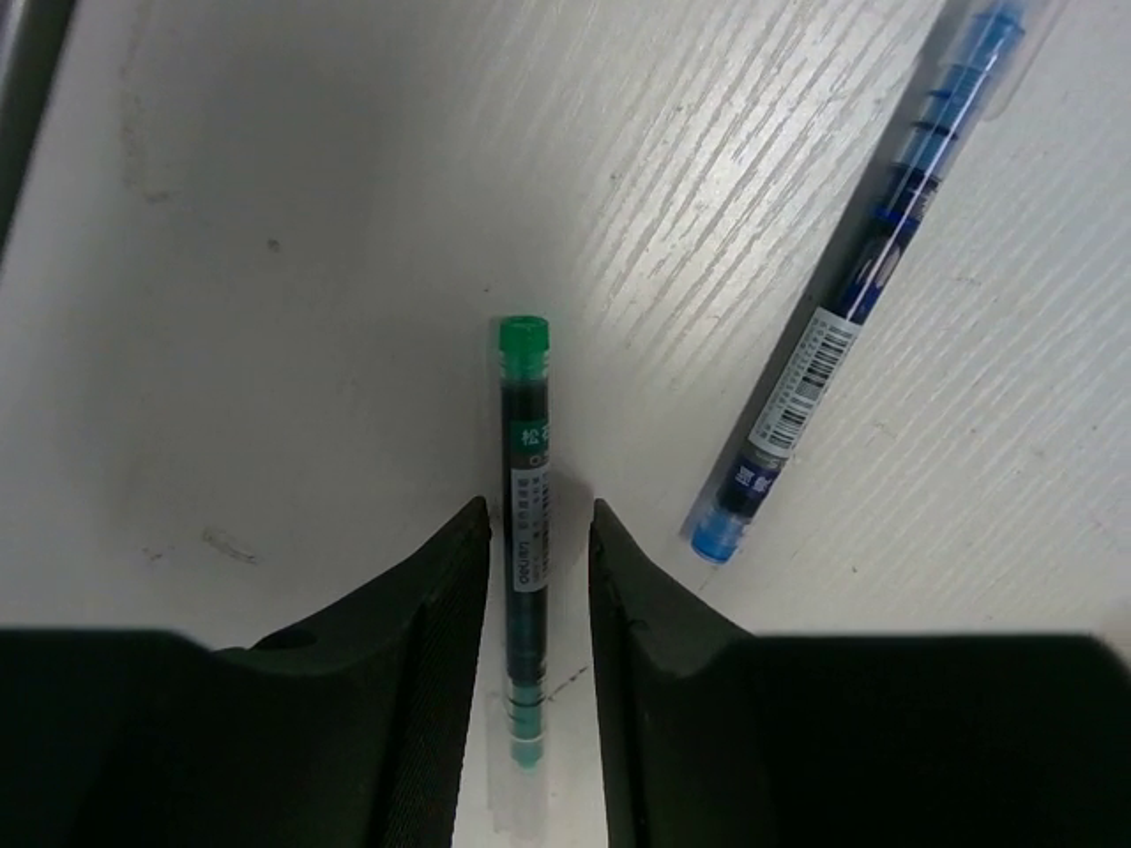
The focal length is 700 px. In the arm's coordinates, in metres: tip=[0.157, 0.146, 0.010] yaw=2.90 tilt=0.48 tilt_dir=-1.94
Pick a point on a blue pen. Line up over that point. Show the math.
Blue pen: pixel (995, 45)
Spot straight below the gripper: (536, 511)
Error right in the image ≈ 0.075 m
Error up in the image ≈ 0.089 m
Image right, in the arm's axes = (cos(yaw), sin(yaw)) = (cos(2.90), sin(2.90)) = (-0.971, 0.239)
Image up, in the arm's axes = (-sin(yaw), cos(yaw)) = (-0.239, -0.971)
Move = error right × image right + error up × image up = 0.075 × (-0.971, 0.239) + 0.089 × (-0.239, -0.971) = (-0.094, -0.068) m
New position = tip + move = (0.157, 0.146) + (-0.094, -0.068) = (0.063, 0.078) m
Length of the move = √((-0.094)² + (-0.068)²) = 0.116 m
Lined up before moving (within 0.02 m)? 0.116 ≥ 0.02, so no
